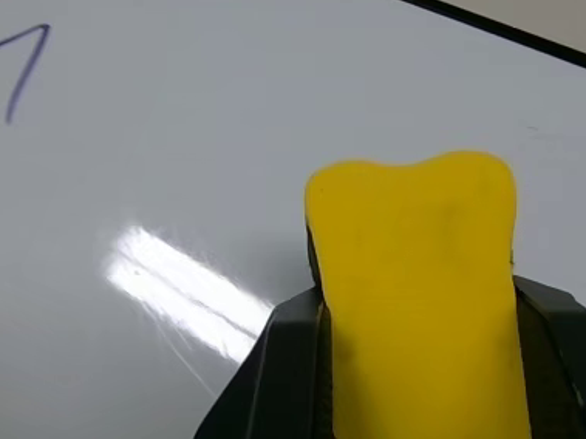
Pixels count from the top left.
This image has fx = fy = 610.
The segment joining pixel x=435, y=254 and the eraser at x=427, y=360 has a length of 1.8 cm.
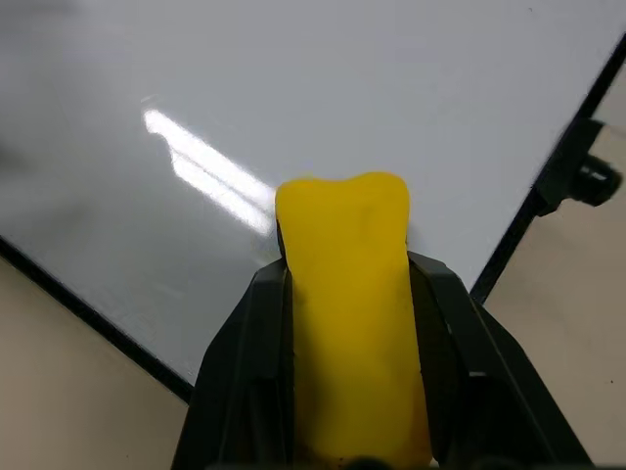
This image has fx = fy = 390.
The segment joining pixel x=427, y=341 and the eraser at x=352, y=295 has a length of 1.9 cm.
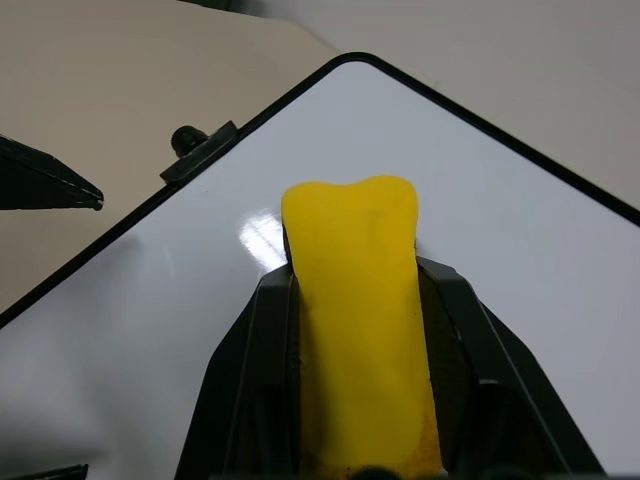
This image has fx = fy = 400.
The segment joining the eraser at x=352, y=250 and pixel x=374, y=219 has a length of 1.1 cm.
